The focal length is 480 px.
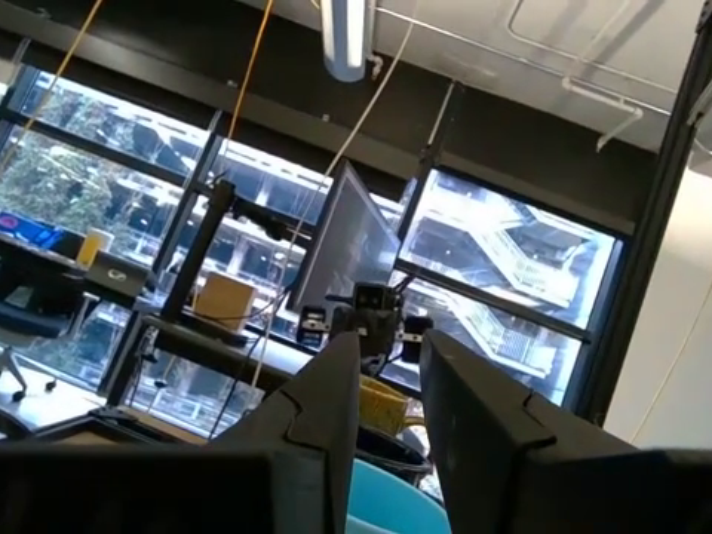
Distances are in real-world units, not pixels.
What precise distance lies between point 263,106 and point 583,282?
2291 millimetres

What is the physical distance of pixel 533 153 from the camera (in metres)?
2.988

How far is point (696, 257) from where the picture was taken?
297.9 cm

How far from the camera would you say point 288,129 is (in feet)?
9.741

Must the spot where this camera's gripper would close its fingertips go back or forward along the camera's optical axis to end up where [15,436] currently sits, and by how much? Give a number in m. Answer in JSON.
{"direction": "forward", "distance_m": 0.487}

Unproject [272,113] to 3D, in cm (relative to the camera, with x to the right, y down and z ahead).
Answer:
(-52.2, -95.2, 297.2)

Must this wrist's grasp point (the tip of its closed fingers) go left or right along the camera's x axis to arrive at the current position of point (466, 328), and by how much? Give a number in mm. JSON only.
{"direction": "right", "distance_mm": 681}

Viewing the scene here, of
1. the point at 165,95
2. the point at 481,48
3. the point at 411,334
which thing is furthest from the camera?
the point at 165,95

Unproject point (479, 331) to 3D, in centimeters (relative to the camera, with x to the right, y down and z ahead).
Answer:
(77.3, 40.5, 301.5)

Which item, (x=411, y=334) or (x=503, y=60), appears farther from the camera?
(x=503, y=60)

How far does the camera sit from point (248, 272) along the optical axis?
9.450 feet

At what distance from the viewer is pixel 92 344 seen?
2849 mm

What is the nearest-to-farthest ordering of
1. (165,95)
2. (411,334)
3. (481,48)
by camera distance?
(411,334) < (481,48) < (165,95)

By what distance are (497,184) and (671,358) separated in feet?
4.895

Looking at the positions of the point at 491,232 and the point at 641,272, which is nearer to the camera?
the point at 641,272

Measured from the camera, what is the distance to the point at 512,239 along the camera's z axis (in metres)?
3.046

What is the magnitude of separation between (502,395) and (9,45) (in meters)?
3.963

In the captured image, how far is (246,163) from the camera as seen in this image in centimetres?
302.9

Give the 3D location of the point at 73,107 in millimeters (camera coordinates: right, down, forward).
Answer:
(-1819, -1026, 3040)

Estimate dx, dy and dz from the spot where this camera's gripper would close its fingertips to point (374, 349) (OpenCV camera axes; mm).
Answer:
(15, 86, 506)

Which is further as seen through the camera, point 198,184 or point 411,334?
point 198,184

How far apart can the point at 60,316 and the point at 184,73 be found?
1.640 metres

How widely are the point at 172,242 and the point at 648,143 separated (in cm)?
299.4

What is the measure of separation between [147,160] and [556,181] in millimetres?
2567

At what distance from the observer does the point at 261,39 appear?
9.877ft

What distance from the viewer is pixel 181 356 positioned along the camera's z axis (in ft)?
3.682

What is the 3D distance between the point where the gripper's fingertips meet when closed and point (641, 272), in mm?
766
